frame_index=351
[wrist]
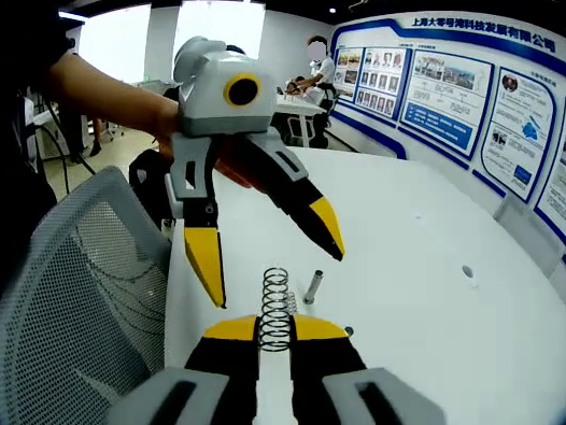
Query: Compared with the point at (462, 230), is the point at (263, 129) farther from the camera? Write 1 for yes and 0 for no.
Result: 0
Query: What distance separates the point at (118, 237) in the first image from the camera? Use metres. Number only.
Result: 0.250
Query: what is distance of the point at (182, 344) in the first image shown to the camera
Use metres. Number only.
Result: 0.211
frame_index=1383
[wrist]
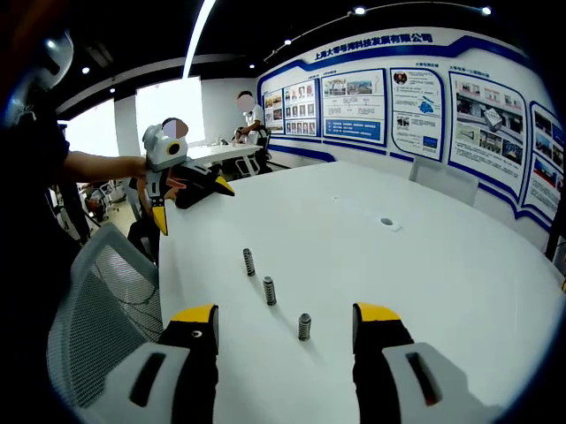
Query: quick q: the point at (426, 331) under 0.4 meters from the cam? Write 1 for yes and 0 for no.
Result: 1
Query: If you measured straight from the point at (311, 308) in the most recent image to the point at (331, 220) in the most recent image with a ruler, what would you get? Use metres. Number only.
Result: 0.289
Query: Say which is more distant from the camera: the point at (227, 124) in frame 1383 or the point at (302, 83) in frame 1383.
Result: point at (227, 124) in frame 1383
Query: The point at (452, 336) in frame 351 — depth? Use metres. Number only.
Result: 0.250
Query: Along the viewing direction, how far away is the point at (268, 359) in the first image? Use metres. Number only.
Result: 0.218
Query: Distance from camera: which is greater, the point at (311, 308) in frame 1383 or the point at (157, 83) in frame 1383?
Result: point at (157, 83) in frame 1383
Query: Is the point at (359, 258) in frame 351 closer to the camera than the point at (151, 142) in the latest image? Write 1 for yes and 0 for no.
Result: 0
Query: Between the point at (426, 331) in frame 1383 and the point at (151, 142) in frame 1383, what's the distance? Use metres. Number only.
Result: 0.549
